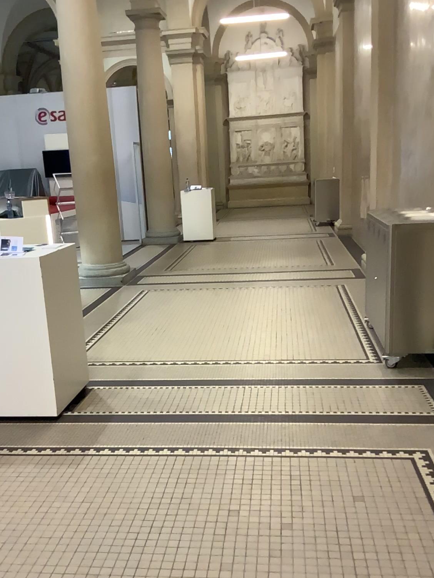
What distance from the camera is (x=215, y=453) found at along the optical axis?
315 cm

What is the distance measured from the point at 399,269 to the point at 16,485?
271 centimetres

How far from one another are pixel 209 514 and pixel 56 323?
159 cm

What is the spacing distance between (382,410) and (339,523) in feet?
4.02

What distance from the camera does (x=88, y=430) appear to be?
3497 mm

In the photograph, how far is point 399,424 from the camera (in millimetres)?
3388

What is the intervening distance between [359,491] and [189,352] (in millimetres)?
2276

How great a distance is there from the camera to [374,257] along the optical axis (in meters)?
4.29

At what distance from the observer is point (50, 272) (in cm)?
358

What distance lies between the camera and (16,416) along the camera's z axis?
12.0 feet

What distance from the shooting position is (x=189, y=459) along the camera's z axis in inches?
122

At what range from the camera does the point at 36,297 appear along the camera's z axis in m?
3.51

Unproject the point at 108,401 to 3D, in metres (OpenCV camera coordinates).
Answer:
(-0.70, 0.72, 3.91)

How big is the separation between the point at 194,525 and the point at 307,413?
1288 mm

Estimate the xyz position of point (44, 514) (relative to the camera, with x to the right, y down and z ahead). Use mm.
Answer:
(-748, 981, 2634)

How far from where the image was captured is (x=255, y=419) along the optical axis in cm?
356

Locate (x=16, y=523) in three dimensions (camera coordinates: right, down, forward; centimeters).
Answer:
(-85, 100, 257)
